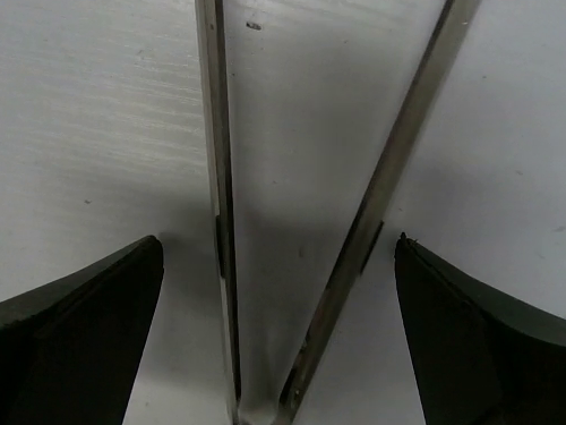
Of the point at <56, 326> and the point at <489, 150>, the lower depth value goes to the point at <56, 326>.
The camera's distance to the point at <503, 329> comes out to 75 millimetres.
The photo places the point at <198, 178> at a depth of 143 millimetres.
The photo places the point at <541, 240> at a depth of 149 millimetres.
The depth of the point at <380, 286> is 157 millimetres.
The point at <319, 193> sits 144 millimetres from the camera.
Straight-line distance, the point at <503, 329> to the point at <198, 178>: 99 millimetres.
